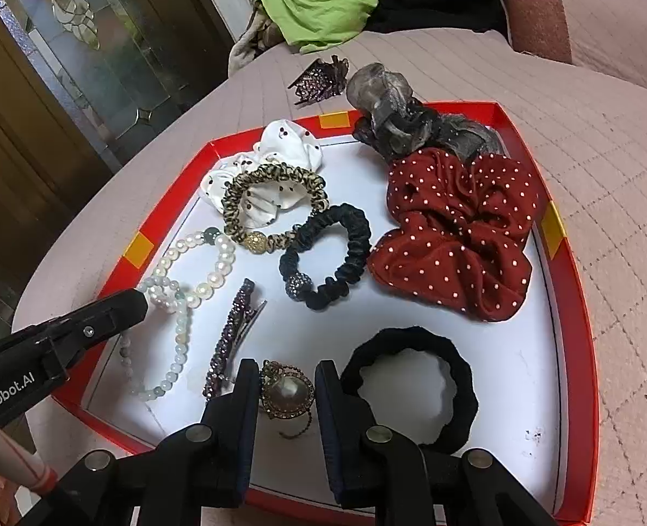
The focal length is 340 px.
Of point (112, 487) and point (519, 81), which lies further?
point (519, 81)

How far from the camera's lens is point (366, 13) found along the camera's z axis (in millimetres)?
478

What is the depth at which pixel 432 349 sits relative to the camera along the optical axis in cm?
12.9

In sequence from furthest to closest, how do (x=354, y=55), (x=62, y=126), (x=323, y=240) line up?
1. (x=62, y=126)
2. (x=354, y=55)
3. (x=323, y=240)

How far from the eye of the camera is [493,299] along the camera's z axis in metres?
0.12

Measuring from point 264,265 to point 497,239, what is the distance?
5.05 inches

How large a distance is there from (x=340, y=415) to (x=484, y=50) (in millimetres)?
510

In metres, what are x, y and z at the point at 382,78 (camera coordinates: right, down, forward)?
(0.036, -0.103, 0.165)

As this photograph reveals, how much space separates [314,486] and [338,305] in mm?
84

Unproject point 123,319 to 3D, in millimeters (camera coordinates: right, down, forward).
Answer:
(-99, 27, 143)

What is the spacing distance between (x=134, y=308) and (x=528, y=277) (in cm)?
18.1

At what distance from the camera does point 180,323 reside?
0.601 ft

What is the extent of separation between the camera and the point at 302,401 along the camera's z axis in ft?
0.37

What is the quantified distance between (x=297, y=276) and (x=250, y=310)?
0.101 feet

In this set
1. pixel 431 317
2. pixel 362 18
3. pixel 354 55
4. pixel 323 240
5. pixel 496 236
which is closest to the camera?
pixel 496 236

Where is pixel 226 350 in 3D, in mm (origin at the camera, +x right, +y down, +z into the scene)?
(-47, 43, 156)

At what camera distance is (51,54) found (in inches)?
19.79

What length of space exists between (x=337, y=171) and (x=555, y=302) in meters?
0.17

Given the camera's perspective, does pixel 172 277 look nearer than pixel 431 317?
No

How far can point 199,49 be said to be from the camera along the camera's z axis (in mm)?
853

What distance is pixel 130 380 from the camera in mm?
166

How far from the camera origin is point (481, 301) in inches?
4.80

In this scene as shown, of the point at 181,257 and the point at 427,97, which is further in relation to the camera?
the point at 427,97
